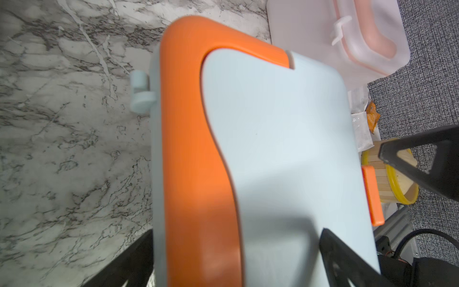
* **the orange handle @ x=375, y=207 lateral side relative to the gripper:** right
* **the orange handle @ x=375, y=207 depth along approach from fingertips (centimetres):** 3.0
